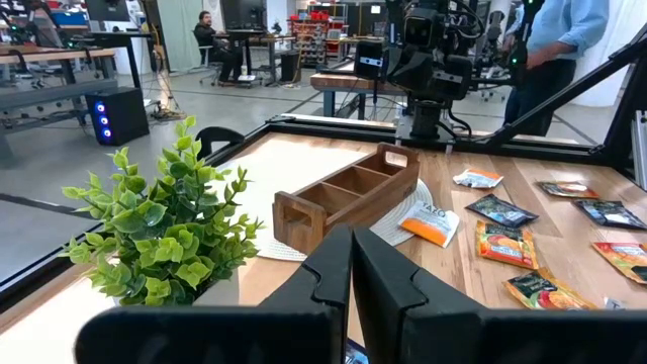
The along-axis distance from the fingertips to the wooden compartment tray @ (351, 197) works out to 0.28 m.
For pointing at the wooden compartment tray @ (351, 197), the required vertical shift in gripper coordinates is down.
